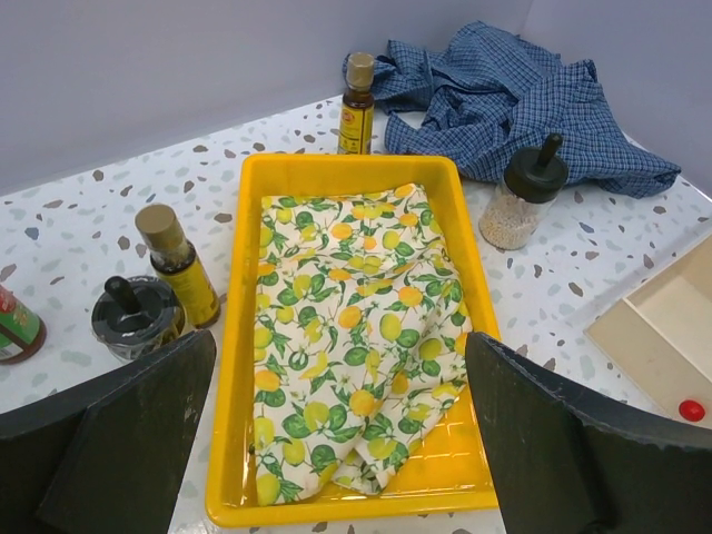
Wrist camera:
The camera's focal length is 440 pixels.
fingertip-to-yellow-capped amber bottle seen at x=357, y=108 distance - 40.1 centimeters
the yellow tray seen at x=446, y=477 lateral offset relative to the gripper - right 8.1 centimeters
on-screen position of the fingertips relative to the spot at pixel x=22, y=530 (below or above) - above
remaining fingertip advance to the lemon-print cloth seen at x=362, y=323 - 14.5 centimeters
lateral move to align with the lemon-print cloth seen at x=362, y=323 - right 0.8 centimeters
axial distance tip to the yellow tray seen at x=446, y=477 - 3.5 centimeters
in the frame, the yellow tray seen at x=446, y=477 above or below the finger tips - below
